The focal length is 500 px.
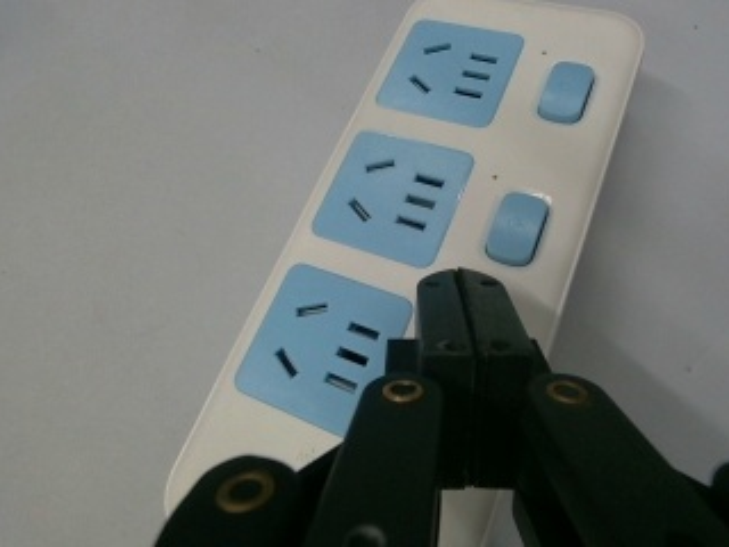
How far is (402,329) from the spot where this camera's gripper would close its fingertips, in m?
0.011

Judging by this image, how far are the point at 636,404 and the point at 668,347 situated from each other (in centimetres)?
1.8

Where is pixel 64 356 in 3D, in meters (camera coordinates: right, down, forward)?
(-0.097, 0.027, 0.169)

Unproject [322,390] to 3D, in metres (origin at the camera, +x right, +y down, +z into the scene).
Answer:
(-0.009, 0.026, 0.112)

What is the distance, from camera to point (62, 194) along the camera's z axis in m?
0.198

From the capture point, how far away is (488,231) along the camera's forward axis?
0.117 meters

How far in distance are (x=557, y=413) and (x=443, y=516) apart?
0.102ft

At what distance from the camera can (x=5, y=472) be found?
159mm

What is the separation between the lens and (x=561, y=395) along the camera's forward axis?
0.216 ft

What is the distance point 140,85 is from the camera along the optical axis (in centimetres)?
21.1

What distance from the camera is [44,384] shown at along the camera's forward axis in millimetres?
167

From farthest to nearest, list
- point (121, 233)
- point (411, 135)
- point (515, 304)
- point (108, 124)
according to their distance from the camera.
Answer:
point (108, 124) → point (121, 233) → point (411, 135) → point (515, 304)

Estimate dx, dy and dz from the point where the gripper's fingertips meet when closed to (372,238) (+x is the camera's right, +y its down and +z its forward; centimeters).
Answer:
(-1.6, -1.5, 1.2)

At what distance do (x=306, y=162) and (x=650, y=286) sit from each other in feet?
0.378

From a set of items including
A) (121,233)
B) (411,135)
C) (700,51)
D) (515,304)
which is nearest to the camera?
(515,304)

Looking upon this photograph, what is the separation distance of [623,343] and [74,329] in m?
0.172

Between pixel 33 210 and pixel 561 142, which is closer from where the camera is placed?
pixel 561 142

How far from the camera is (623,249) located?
0.136m

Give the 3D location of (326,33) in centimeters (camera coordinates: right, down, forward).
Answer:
(-1.4, -9.4, 19.5)

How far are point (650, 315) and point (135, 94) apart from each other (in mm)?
207

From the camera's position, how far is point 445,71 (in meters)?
0.137

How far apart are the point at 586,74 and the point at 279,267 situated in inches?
3.71

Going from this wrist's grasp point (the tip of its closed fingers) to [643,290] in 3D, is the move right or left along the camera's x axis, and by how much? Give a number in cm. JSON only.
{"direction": "right", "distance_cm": 5.9}

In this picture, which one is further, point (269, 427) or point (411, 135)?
point (411, 135)

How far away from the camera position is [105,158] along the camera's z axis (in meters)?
0.199

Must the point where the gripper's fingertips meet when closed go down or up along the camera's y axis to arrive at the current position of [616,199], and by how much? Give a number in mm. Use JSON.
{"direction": "up", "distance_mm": 29}
